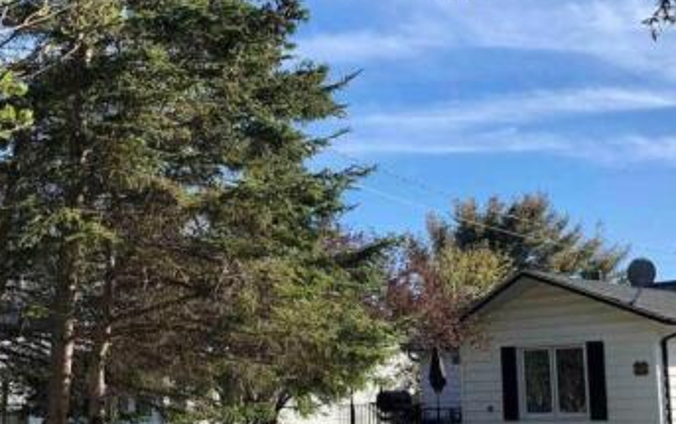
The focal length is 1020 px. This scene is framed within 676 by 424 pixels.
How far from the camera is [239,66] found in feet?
34.3

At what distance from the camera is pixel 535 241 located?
49.9 m

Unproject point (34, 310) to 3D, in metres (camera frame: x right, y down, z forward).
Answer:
(-2.96, 0.96, 10.24)

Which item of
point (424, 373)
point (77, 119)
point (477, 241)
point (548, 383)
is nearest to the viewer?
point (77, 119)

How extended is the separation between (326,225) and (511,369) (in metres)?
6.46

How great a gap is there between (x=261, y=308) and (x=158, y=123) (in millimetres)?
2340

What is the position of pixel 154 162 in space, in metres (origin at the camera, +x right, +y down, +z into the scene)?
(-1.73, -0.47, 9.80)

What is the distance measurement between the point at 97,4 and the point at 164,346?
5125 mm

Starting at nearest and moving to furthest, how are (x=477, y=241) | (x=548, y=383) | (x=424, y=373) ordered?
(x=548, y=383) → (x=424, y=373) → (x=477, y=241)

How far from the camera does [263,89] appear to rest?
468 inches

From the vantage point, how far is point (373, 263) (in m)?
16.4

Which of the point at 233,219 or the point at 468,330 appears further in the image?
the point at 468,330

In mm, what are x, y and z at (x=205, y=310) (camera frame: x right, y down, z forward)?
(-1404, 1051, 11059)

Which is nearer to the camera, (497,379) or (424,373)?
(497,379)

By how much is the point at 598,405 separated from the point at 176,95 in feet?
43.4

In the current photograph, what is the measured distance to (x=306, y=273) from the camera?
11.7 meters

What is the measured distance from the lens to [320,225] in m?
16.5

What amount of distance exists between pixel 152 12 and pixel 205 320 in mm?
3380

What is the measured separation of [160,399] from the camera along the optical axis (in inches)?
481

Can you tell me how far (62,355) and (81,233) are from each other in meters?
2.03

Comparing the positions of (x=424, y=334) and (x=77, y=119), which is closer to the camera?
(x=77, y=119)

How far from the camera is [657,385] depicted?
62.6 feet

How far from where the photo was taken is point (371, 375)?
14.2 meters
